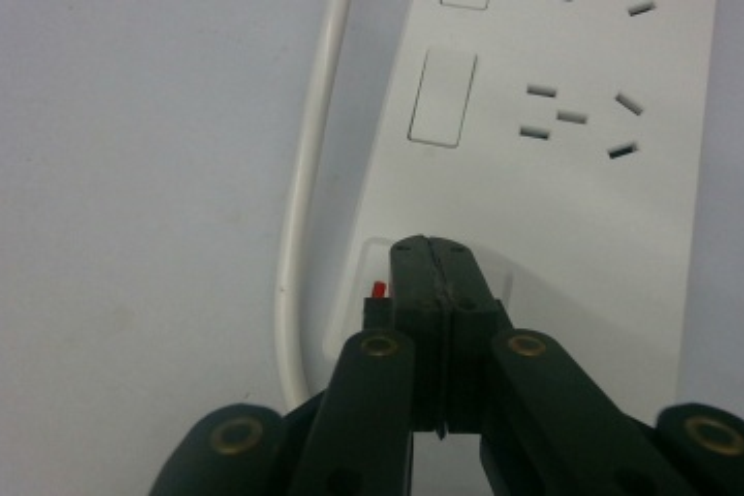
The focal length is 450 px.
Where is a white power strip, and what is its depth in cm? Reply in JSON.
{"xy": [538, 143], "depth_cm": 11.8}
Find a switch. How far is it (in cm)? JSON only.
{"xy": [447, 73], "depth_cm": 12.4}
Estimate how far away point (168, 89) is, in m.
0.161
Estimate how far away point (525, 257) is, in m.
0.112
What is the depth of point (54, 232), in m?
0.153
